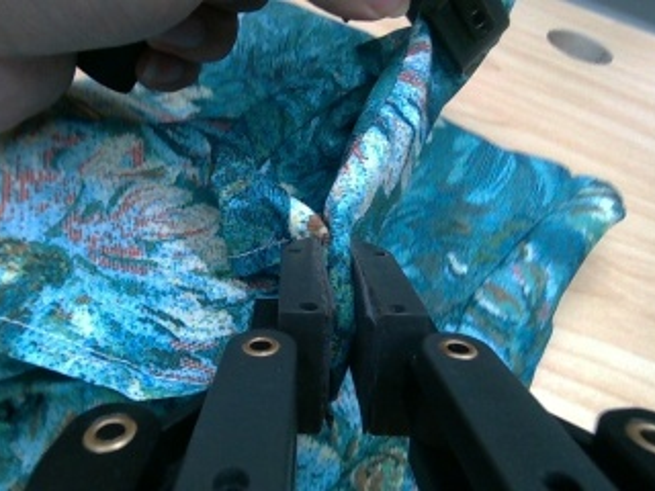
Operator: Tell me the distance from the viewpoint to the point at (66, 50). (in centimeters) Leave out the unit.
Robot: 9.0
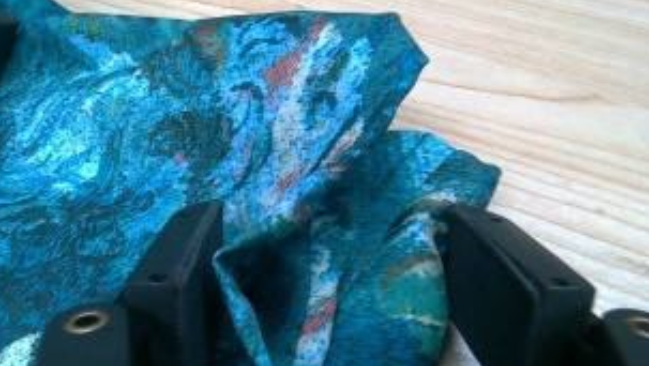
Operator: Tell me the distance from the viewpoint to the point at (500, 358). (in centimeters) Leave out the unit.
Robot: 7.5
